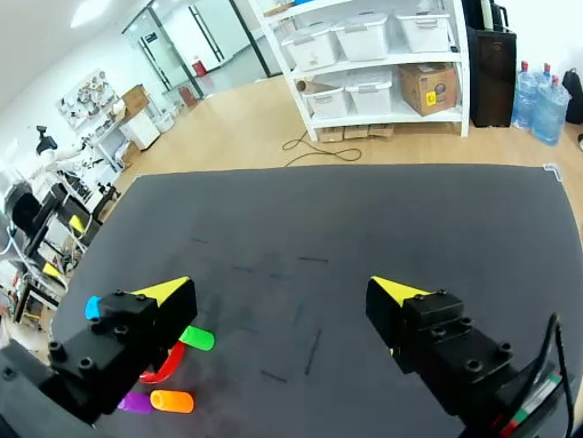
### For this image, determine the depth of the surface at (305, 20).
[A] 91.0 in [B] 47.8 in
[B]

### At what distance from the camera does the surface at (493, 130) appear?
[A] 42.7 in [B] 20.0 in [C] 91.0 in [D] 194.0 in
[A]

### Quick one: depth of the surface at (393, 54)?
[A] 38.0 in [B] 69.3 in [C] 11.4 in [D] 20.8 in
[A]

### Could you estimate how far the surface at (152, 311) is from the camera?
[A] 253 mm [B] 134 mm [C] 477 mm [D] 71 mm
[D]

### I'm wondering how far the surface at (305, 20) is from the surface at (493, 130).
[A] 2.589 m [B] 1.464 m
[B]

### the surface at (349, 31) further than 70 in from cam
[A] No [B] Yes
[A]

